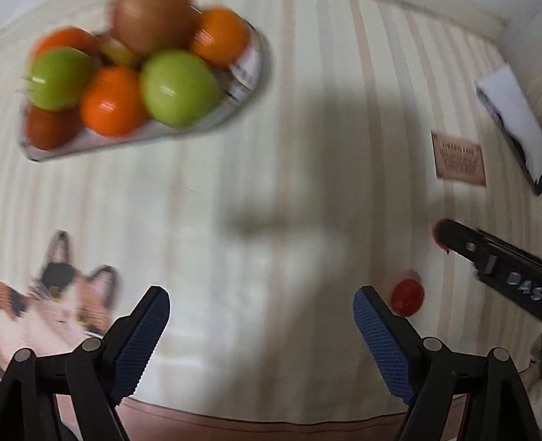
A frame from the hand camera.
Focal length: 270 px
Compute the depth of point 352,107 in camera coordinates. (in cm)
22.1 cm.

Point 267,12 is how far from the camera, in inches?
9.2 in.

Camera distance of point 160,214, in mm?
205 mm.

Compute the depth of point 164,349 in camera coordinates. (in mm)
191 mm.

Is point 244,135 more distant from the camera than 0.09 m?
Yes.

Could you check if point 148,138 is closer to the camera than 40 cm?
Yes.

